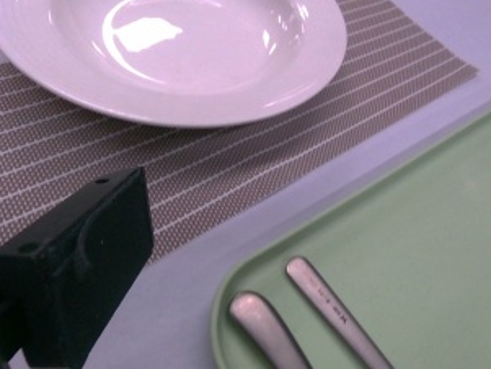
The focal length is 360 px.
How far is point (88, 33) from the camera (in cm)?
21.6
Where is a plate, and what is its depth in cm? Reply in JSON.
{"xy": [185, 51], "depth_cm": 23.6}
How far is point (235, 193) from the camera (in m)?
0.192
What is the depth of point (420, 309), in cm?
17.8
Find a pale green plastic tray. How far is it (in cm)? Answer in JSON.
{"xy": [451, 311], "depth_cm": 18.1}
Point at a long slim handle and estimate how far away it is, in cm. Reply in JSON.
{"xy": [302, 273], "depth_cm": 17.3}
